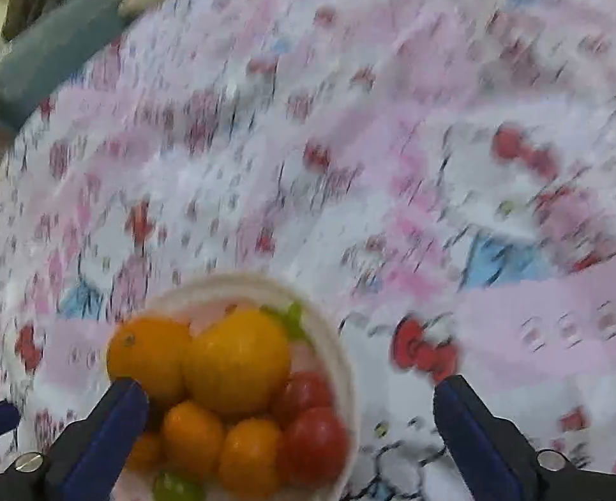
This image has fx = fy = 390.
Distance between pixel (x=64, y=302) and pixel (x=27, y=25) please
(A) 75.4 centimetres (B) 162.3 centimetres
(A) 75.4 centimetres
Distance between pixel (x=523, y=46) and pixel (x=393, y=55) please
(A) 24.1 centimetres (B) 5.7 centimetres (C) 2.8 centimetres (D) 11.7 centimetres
(D) 11.7 centimetres
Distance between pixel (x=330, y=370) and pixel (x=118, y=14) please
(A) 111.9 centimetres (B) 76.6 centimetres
(B) 76.6 centimetres
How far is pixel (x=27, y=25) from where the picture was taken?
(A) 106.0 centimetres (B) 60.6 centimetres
(B) 60.6 centimetres
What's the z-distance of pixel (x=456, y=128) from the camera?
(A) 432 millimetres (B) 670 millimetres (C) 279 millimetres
(C) 279 millimetres
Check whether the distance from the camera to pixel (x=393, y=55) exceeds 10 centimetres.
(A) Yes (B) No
(A) Yes
